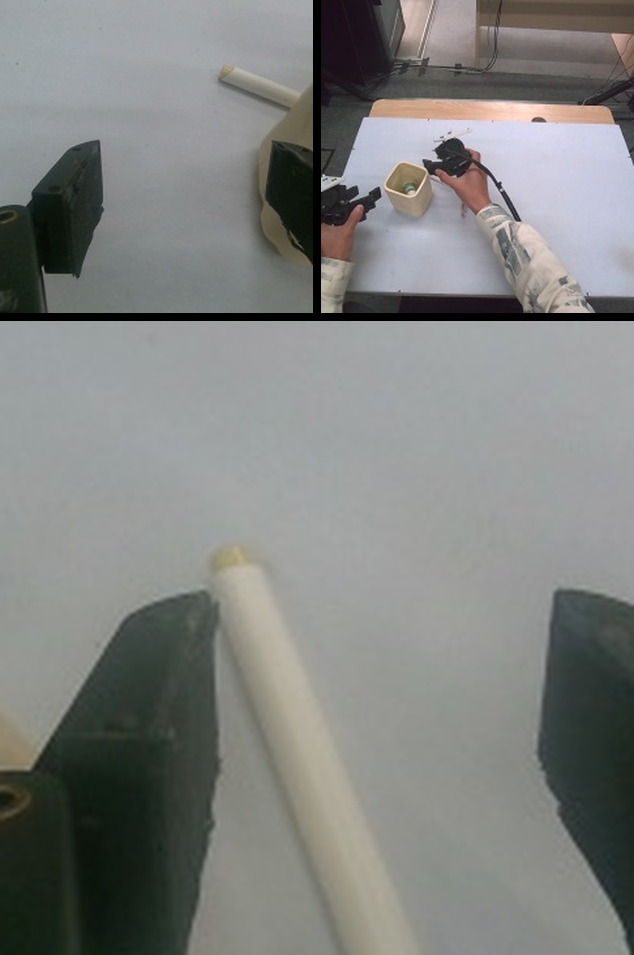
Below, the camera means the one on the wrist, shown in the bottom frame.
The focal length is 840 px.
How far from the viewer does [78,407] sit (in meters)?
0.245

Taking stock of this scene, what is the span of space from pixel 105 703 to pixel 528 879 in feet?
0.334

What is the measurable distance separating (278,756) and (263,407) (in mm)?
107

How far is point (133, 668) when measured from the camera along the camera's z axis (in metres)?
0.086

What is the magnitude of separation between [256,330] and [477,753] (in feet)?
0.494

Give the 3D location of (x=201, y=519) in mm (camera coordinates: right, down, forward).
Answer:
(-29, -30, 213)

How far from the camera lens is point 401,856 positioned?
15.8 centimetres

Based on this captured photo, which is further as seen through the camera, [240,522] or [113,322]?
[113,322]

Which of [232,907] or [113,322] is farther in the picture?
[113,322]

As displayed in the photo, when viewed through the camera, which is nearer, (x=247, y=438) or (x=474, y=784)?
(x=474, y=784)

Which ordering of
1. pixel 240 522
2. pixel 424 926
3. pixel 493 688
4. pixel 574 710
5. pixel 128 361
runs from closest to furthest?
pixel 574 710 < pixel 424 926 < pixel 493 688 < pixel 240 522 < pixel 128 361

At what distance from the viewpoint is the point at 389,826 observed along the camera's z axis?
0.162 meters

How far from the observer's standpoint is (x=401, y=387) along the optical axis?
0.227 m

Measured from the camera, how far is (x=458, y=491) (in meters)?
0.204

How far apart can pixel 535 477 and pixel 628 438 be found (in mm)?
25

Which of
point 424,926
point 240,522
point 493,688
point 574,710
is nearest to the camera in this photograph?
point 574,710

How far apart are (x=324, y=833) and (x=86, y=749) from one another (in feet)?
0.314

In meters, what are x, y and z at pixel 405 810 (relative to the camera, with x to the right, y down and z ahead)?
(0.017, 0.034, 0.163)

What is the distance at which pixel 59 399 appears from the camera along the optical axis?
24.9 cm

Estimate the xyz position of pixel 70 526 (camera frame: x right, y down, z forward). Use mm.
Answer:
(-64, -29, 219)

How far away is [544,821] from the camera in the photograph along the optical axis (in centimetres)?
15.8

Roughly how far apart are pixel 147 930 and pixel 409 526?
0.141 m

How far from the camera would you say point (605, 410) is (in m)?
0.211
